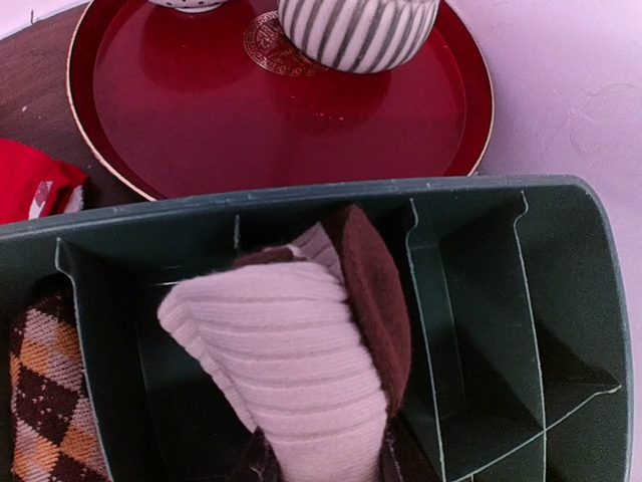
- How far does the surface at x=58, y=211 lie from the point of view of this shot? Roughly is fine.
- Somewhere near 0.13 meters.
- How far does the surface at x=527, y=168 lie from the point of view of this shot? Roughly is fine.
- Somewhere near 0.24 meters.
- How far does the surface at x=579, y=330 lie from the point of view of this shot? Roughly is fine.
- Somewhere near 0.16 meters.
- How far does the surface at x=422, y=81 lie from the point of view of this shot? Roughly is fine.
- Somewhere near 0.23 meters.
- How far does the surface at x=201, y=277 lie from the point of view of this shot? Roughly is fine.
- Somewhere near 0.07 meters.
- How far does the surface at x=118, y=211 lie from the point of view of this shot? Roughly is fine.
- Somewhere near 0.09 meters.
